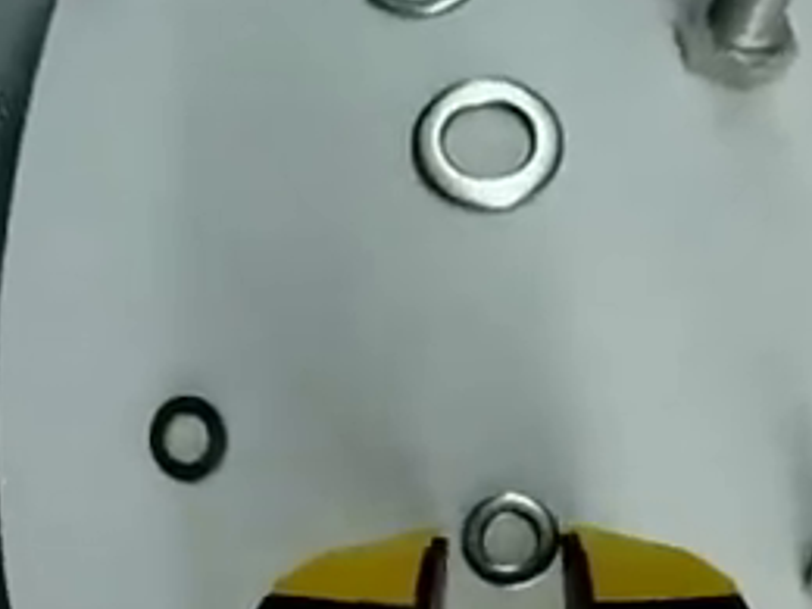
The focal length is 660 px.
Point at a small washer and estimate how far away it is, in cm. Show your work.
Position in the image: (476, 192)
Endpoints: (413, 145), (560, 145)
Size in the image = 560 − 413 = 147 px
Real size ≈ 3.6 cm
Depth = focal length × real size ÷ size in the image = 660 × 3.6 ÷ 147 = 16.2 cm
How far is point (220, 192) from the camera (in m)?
0.160
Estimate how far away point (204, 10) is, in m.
0.186
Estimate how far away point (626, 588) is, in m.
0.088
